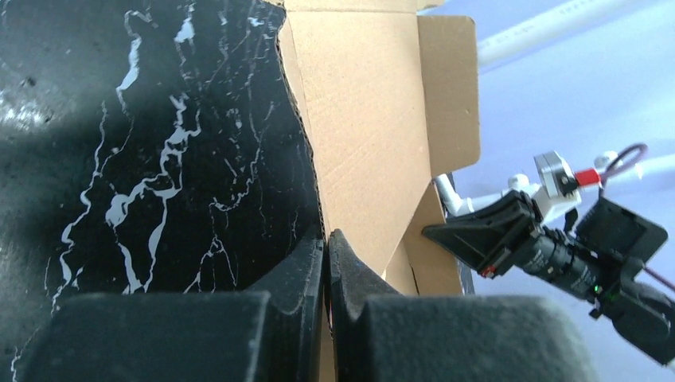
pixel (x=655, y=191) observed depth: 64.5 centimeters
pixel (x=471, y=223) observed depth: 42.2 centimeters
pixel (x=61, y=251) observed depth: 17.9 centimeters
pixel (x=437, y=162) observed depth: 40.9 centimeters
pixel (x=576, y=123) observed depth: 75.2 centimeters
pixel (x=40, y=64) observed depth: 19.2 centimeters
